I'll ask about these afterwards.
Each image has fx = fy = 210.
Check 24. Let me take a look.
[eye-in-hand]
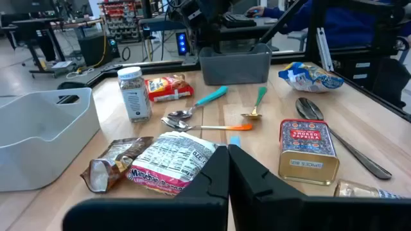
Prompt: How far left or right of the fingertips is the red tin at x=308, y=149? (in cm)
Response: Estimate: 11.1 cm to the right.

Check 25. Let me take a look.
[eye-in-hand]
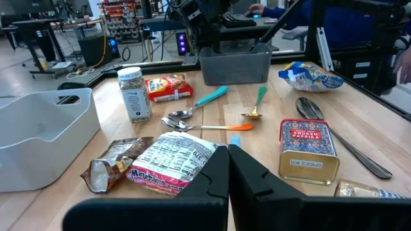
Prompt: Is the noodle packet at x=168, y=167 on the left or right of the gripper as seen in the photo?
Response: From what I can see, left.

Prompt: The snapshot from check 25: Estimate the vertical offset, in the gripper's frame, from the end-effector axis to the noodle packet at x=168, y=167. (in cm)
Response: 8.2 cm down relative to the gripper axis.

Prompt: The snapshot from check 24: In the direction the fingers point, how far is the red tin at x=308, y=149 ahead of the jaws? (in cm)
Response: Looks like 12.5 cm.

